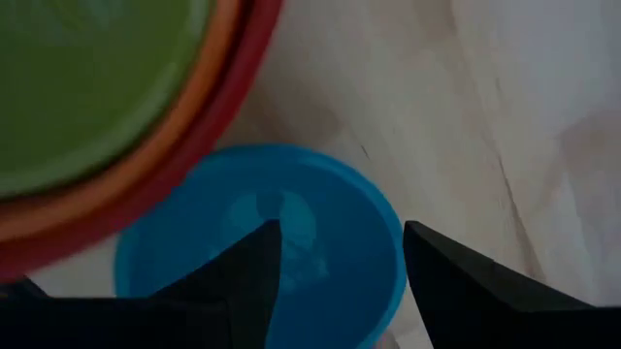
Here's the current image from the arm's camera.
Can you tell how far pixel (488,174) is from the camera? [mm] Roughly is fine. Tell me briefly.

I'd say 234 mm.

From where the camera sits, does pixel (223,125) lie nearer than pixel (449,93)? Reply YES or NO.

YES

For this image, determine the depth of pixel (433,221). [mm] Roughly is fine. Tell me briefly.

The depth is 241 mm.

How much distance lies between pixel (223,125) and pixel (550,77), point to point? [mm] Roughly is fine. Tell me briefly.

They're about 230 mm apart.

